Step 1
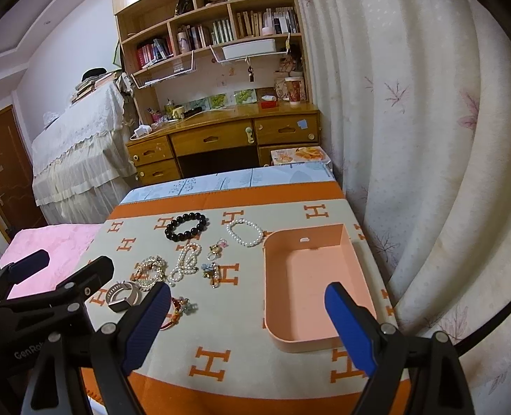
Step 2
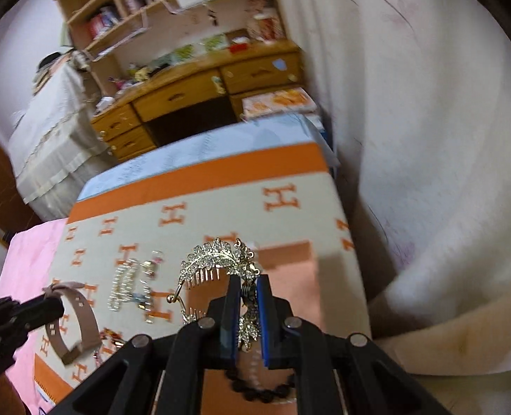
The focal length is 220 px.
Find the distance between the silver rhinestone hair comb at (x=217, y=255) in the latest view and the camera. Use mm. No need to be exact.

125 mm

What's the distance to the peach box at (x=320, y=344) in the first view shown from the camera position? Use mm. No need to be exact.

194 mm

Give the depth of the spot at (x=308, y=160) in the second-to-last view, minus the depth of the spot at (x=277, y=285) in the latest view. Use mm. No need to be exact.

648 mm

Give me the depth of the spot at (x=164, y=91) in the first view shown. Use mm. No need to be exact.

1443 mm

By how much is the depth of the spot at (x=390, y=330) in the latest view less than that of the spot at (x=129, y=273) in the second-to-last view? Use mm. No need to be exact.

114 mm

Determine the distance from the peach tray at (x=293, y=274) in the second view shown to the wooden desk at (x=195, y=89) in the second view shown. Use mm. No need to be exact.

949 mm

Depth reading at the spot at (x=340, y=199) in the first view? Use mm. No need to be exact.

451 mm

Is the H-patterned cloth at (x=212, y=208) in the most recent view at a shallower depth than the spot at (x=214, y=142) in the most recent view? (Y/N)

Y

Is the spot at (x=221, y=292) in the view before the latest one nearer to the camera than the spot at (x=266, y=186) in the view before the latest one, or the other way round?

The spot at (x=221, y=292) in the view before the latest one

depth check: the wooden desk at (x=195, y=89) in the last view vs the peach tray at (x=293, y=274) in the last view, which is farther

The wooden desk

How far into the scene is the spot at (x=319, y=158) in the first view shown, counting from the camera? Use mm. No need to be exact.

879 mm

